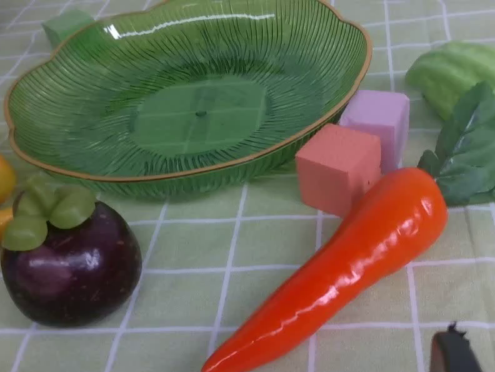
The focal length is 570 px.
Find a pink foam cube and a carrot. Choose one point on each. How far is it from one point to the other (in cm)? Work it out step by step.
Pink foam cube: pixel (339, 154), depth ≈ 30.5 cm
Carrot: pixel (467, 174), depth ≈ 29.2 cm
Offset across the image ≈ 6.6 cm
Depth offset = 30.5 - 29.2 = 1.3 cm
Distance = √(offset across the image² + depth offset²) = √(6.6² + 1.3²) = 6.7 cm
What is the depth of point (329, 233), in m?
0.313
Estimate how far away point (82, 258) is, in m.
0.259
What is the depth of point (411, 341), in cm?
25.6
